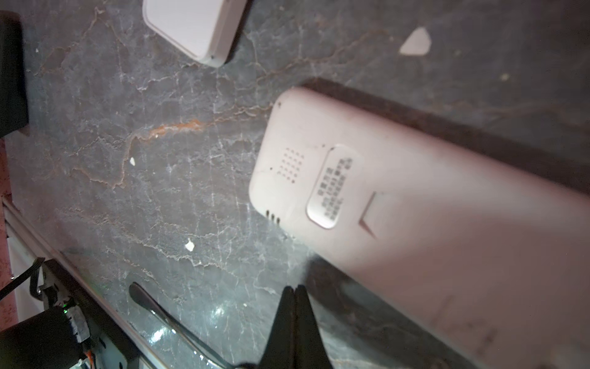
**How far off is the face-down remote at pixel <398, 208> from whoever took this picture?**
68 mm

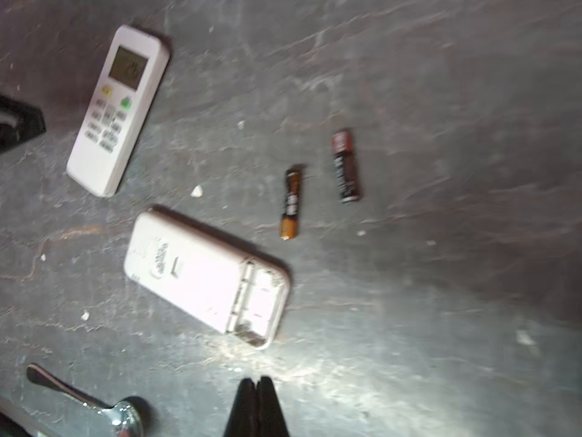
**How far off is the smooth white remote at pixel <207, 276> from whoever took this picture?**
210 mm

